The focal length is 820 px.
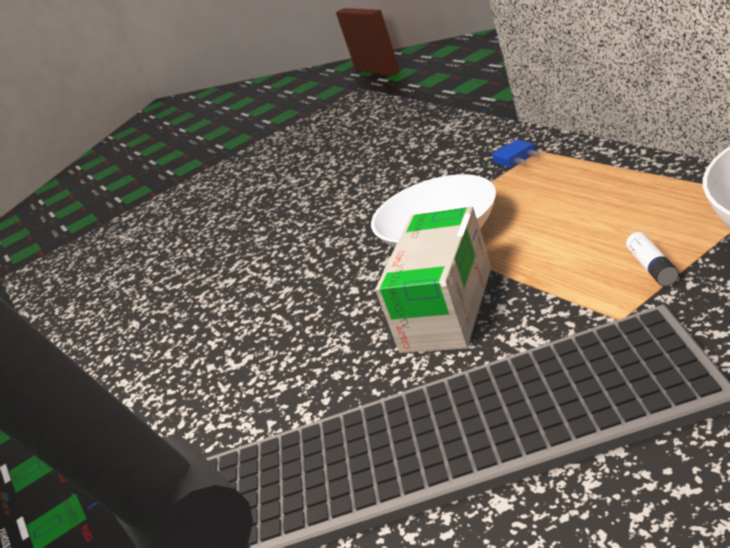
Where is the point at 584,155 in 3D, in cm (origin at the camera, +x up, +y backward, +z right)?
(14.5, -100.6, 26.9)

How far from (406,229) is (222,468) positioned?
0.964 ft

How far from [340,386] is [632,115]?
0.94 m

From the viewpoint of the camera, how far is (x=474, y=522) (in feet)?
1.92

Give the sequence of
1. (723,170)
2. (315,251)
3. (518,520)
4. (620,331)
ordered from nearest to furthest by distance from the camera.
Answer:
(518,520), (620,331), (723,170), (315,251)

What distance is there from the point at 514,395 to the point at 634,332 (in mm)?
115

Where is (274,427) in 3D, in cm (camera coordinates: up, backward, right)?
(-14.1, -75.3, -8.3)

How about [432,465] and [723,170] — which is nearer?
[432,465]

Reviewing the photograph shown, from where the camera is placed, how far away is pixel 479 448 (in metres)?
0.62

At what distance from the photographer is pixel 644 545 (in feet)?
1.73

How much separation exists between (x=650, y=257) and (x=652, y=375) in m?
0.16

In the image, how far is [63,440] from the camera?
14.73 inches

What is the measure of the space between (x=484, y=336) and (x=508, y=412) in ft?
0.43

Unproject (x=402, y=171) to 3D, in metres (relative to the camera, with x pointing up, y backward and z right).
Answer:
(0.143, -1.143, 0.053)

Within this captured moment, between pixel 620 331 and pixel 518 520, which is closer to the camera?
pixel 518 520

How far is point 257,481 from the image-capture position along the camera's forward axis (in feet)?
2.21

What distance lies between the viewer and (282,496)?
65.2cm

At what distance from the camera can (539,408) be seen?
63.7 centimetres

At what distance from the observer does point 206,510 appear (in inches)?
16.40

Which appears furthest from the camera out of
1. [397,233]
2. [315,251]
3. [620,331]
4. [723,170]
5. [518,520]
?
[315,251]

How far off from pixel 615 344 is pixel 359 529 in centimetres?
25.4

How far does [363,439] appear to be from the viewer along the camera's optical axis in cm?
67.3

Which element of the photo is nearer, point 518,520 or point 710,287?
point 518,520
